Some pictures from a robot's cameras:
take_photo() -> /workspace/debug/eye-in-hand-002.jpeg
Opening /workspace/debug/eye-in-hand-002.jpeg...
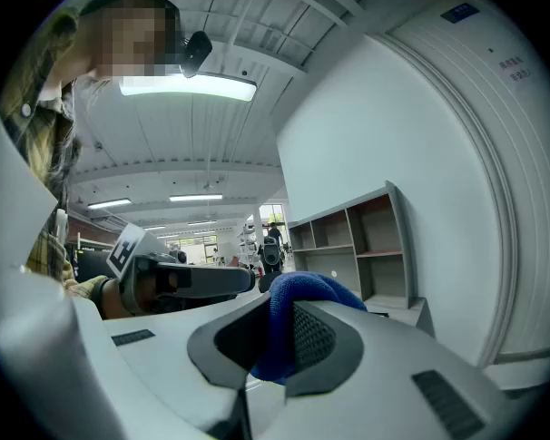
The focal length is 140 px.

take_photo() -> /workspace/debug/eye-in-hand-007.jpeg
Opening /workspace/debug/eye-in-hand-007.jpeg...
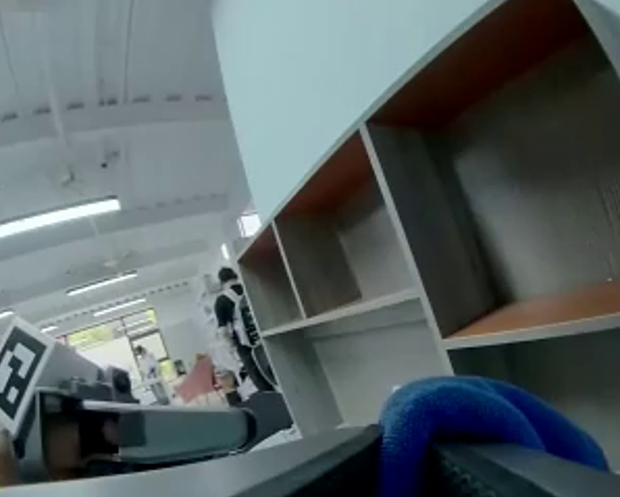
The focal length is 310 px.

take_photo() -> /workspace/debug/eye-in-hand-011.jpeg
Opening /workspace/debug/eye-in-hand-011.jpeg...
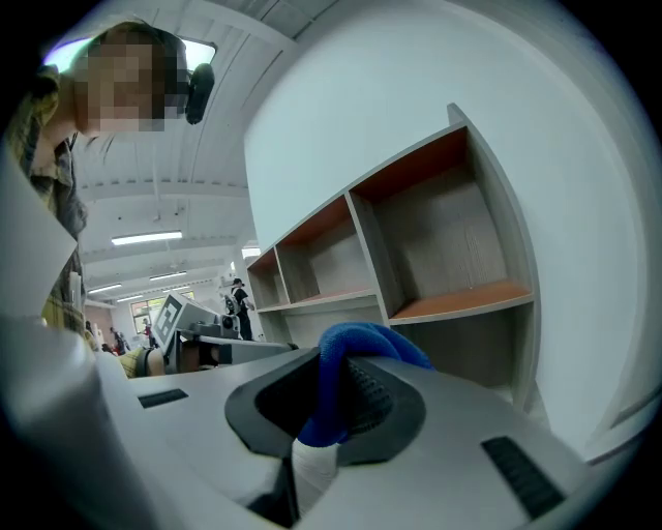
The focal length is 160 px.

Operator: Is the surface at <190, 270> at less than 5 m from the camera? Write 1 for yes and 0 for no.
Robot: 1
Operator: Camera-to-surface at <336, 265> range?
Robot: roughly 0.52 m
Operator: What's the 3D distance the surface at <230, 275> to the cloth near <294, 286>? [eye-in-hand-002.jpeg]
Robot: roughly 0.07 m
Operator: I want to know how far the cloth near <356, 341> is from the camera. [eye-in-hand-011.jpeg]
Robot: roughly 0.10 m
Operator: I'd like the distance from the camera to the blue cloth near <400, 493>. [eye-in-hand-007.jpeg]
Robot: roughly 0.08 m
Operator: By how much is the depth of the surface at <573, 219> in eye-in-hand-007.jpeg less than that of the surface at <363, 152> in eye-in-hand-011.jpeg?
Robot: 0.13 m
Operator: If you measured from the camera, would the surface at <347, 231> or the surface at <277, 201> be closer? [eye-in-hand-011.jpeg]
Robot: the surface at <347, 231>
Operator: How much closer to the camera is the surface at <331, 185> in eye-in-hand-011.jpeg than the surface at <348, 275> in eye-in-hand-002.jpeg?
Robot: 0.36 m
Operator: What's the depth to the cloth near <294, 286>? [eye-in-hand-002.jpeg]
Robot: roughly 0.09 m
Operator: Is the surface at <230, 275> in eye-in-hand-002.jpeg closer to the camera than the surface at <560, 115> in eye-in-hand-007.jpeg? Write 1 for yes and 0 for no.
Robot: 1
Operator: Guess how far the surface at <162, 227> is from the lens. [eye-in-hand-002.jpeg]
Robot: roughly 4.04 m
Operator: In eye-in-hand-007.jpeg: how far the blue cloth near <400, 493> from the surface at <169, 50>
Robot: roughly 2.54 m
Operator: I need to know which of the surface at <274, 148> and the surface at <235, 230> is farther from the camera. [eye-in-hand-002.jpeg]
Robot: the surface at <235, 230>
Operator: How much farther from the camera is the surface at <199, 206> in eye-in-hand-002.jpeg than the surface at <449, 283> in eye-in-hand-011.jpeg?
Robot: 3.43 m
